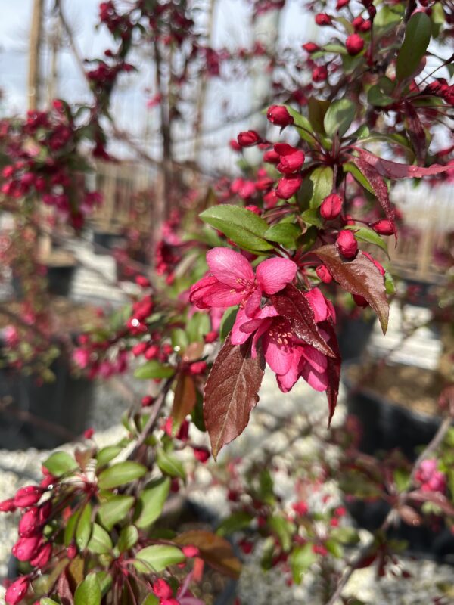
need width of the green leaf located at (238, 226) 15 mm
Would the flower petal located at (229, 267) go between two walls 25 mm apart? (Y/N) Y
How far does the flower petal located at (229, 267) extend at its longest? 23 mm
Before I do anything, I need to know how wide the blossom in bloom located at (290, 345) is. 41 mm
How broad is the reddish-purple leaf located at (231, 392)? 23 mm
